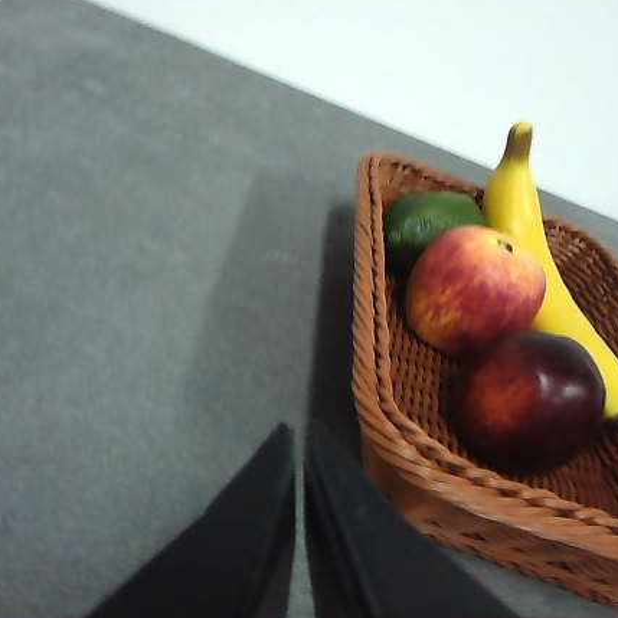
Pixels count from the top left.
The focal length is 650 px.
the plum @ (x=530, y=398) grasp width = 66mm
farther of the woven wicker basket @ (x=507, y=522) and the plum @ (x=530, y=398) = The plum
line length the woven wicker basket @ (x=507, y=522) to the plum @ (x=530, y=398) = 74mm
